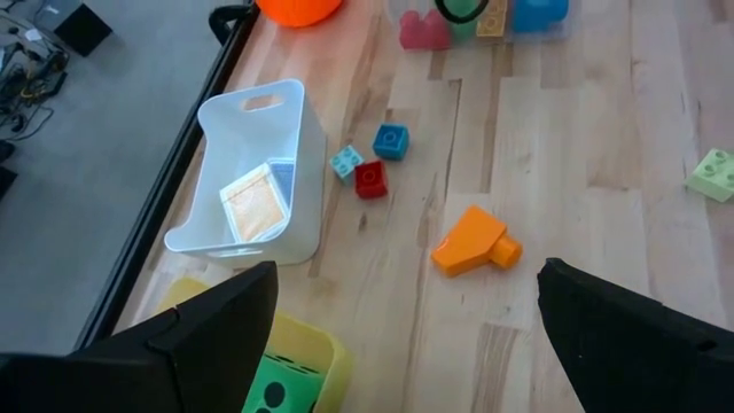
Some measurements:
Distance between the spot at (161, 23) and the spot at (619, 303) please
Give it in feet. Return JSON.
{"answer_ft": 10.0}
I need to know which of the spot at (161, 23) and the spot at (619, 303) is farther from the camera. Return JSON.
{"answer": "spot at (161, 23)"}
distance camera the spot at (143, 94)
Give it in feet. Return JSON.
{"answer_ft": 7.1}
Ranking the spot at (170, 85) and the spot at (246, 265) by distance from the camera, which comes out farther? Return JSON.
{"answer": "spot at (170, 85)"}
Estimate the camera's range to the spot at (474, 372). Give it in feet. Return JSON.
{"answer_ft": 1.0}
